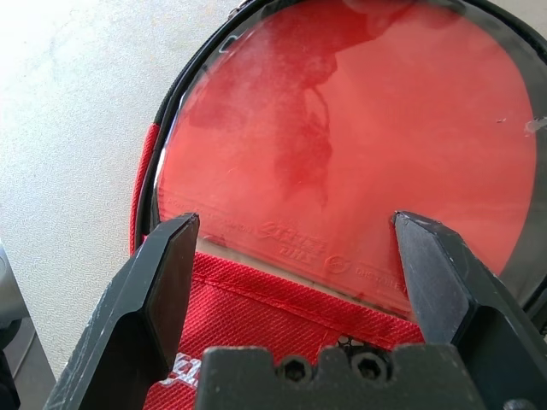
**Is the gap between the camera and the point at <237, 325> smaller than 0.3 m?**
yes

**what's the real distance the point at <120, 111> to the point at <21, 266>**
0.093 m or so.

**From this vantage point, how far off is the point at <68, 73>?**
Maybe 0.207 m.

**What is the depth value of the point at <120, 111>?**
0.185 m, roughly.

**Okay, the point at <294, 47> versus the point at <367, 311>: which one's closer to the camera?**
The point at <367, 311> is in front.

**Tell me: the point at <376, 256> or the point at <21, 266>, which is nearer the camera?**
The closer one is the point at <376, 256>.

